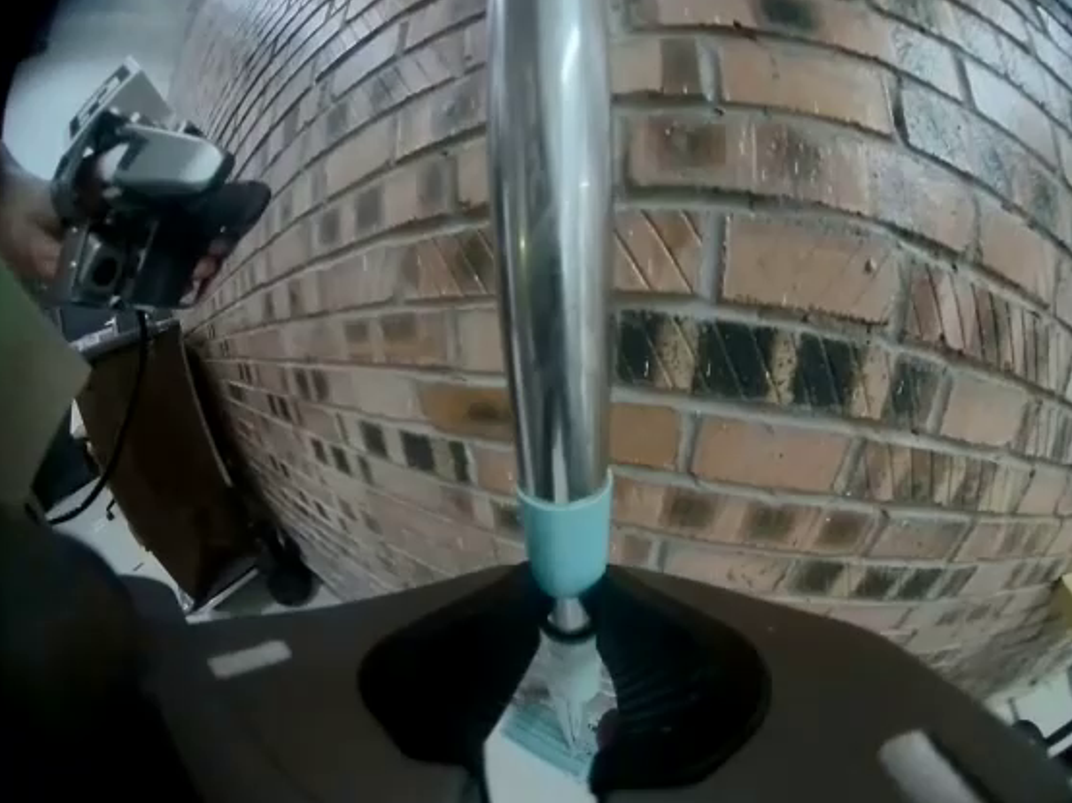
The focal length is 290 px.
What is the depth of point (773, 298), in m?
0.144
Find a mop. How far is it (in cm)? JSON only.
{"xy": [548, 231], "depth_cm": 5.8}
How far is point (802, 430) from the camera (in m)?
0.166
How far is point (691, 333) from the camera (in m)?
0.169
